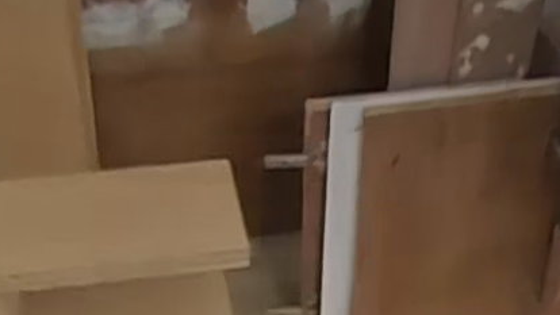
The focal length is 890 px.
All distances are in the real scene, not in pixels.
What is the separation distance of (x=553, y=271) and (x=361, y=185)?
1.448 ft

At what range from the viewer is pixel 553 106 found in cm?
152.1

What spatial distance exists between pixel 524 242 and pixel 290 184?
491mm

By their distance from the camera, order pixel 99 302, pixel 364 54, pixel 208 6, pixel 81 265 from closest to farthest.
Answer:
pixel 81 265, pixel 99 302, pixel 208 6, pixel 364 54

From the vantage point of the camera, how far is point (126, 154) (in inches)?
67.08

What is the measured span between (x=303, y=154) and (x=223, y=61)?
23.3 cm

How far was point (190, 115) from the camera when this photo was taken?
168.2cm

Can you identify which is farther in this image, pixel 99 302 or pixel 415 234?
pixel 415 234

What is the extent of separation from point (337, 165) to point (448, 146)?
0.621 feet

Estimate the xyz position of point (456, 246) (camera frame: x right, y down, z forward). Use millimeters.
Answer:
(321, 163, 1650)

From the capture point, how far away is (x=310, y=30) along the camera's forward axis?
157.7 cm

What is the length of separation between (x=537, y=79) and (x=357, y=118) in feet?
1.000

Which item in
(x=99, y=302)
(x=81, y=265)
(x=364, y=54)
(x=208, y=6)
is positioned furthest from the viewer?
(x=364, y=54)

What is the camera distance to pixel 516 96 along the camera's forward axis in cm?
149.8

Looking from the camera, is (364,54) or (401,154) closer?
(401,154)

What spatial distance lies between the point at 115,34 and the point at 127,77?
0.280 ft

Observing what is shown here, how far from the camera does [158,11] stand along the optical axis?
1472 millimetres

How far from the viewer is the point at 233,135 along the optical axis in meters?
1.744

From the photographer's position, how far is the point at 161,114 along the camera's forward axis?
5.417 ft

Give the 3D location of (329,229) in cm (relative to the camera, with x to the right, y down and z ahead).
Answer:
(8.7, 12.6, 157.9)

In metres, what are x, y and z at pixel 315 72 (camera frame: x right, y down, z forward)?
(0.066, -0.157, 1.663)

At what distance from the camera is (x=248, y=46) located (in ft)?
5.182

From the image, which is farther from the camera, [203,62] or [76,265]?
[203,62]
